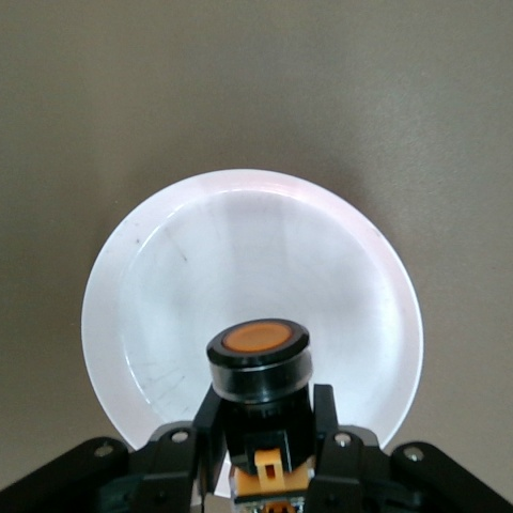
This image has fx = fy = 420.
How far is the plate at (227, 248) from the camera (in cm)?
22.8
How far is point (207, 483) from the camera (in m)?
0.123
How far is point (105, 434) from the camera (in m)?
0.260
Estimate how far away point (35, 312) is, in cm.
25.1
